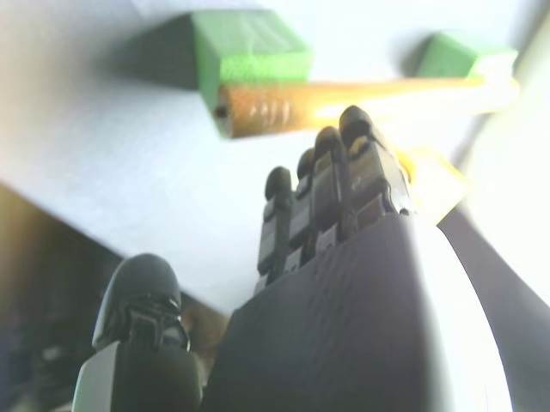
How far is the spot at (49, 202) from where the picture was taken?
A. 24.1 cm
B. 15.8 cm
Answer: A
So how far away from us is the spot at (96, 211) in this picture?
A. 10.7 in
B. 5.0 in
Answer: A
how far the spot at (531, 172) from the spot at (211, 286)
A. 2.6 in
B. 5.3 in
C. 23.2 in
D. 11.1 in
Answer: C
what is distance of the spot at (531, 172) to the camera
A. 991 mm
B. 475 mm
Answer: B
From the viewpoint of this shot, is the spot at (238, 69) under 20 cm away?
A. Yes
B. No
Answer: A
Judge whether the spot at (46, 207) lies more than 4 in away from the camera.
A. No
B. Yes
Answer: B
